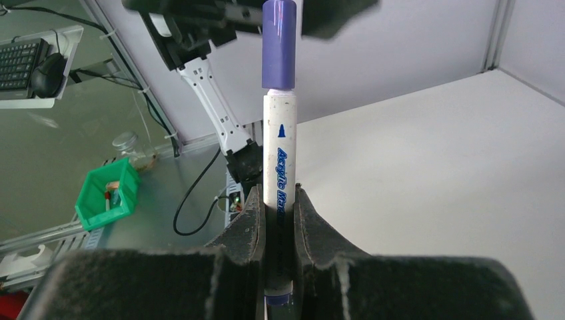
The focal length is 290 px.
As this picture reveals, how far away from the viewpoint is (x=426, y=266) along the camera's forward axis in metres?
0.033

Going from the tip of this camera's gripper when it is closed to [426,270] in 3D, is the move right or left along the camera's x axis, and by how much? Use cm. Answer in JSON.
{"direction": "right", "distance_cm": 1.8}

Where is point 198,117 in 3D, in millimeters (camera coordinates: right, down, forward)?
(-266, -133, 886)

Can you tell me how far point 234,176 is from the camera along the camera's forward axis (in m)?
0.609

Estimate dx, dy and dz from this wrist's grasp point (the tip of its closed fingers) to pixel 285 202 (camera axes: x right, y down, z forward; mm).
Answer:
(2, 0, -36)

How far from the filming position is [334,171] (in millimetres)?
695

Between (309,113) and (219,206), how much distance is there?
0.436 metres

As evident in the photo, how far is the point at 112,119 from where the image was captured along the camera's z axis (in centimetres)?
90.2

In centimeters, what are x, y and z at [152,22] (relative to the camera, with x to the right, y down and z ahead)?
(-21.9, -22.8, 47.1)

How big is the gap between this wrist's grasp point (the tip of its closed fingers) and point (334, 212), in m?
0.478

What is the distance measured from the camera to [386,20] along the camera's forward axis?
77.9 centimetres

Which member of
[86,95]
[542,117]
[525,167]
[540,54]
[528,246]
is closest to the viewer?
[528,246]

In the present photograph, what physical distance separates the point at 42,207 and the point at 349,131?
1224mm

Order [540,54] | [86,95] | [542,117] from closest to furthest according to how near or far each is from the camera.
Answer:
[542,117] < [540,54] < [86,95]

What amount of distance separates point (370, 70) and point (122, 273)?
92.8 centimetres

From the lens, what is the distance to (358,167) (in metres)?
0.683

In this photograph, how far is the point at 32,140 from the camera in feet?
3.124

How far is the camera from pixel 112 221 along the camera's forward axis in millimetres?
727

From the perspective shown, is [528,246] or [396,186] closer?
[528,246]

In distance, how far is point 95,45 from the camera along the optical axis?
71.6cm

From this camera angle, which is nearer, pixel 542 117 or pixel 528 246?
pixel 528 246

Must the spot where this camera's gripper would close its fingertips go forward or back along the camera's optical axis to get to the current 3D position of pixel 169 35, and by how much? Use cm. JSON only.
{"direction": "forward", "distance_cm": 35.1}

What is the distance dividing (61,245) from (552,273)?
1.020 metres

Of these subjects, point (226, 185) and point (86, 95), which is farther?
point (86, 95)

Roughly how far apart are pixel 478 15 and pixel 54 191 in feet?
5.048

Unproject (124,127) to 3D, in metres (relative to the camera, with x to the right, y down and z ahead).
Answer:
(-0.516, -0.105, 0.920)

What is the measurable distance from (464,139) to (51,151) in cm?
125.4
